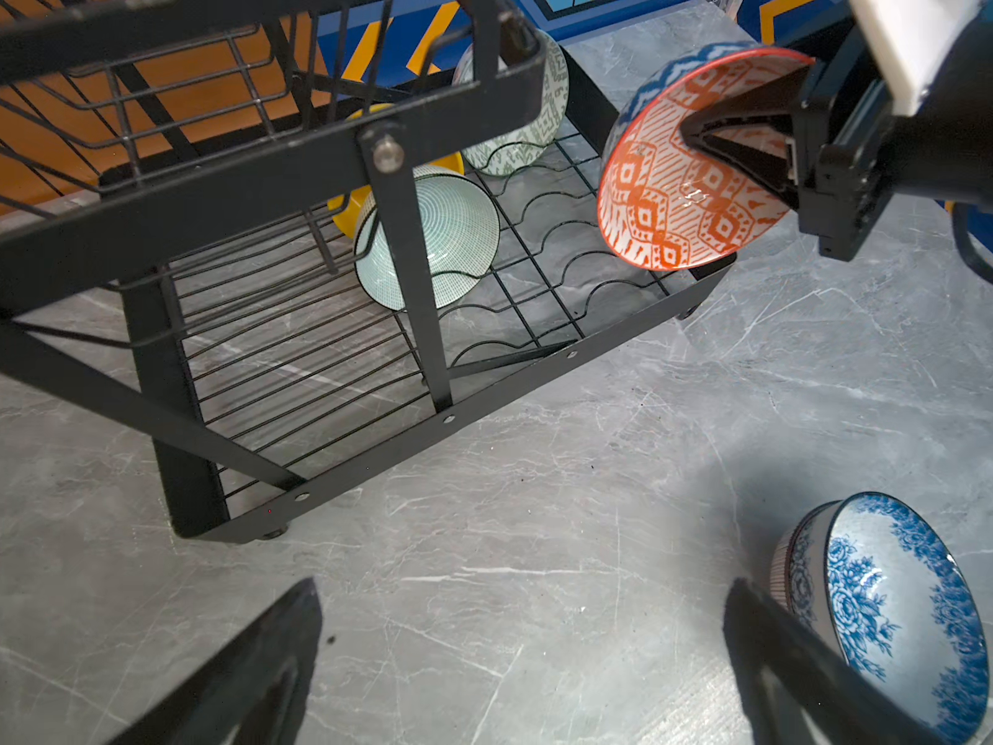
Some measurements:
1. Sliding the orange diamond-patterned bowl near (673, 200) straight sideways out of the frame, which way is the shorter trip, left or right?
Right
2. If this photo were printed on thin paper, held up to a light and viewed from the back, on which side would the blue-and-white floral bowl near (893, 606) be: left or right?
Left
